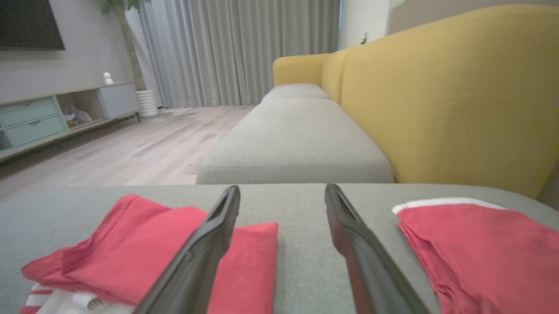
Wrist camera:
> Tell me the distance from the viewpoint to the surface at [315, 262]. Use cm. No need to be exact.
22cm
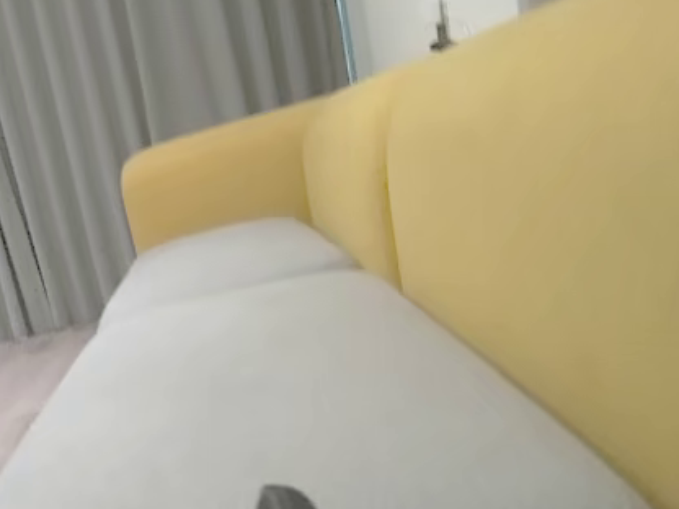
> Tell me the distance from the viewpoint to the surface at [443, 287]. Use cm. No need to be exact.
125cm
